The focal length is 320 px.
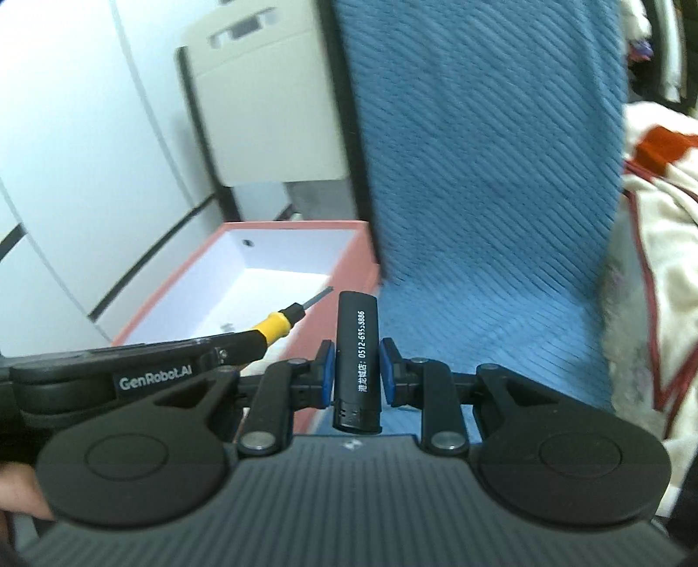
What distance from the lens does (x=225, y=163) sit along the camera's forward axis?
20.61 inches

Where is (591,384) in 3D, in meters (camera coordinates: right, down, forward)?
(0.318, 0.149, 0.333)

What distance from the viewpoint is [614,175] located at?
0.32m

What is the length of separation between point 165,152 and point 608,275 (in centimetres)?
87.5

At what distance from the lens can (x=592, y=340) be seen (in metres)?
0.38

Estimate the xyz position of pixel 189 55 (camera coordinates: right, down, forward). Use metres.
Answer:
(-0.299, -0.394, 0.432)

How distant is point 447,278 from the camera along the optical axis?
481 mm

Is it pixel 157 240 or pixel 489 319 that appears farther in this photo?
pixel 157 240

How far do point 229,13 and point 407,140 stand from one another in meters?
0.37

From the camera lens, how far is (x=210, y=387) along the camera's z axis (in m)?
0.08

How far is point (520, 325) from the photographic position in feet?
1.44

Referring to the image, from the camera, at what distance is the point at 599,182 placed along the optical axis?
331 millimetres

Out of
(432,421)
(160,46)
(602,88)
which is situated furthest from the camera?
(160,46)

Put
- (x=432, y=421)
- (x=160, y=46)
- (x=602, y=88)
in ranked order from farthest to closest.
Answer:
(x=160, y=46) → (x=602, y=88) → (x=432, y=421)

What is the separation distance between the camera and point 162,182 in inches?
24.35

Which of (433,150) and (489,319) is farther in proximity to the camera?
(489,319)

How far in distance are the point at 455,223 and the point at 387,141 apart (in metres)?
0.15

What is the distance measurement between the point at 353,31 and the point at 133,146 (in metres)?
0.50

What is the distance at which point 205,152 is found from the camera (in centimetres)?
52.7

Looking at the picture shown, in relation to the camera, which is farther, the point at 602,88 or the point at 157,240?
the point at 157,240

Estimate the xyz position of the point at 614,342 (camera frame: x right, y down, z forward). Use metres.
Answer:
(0.345, 0.091, 0.323)

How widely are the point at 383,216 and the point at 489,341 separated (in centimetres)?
23.5

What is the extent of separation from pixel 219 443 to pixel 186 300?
0.57 meters
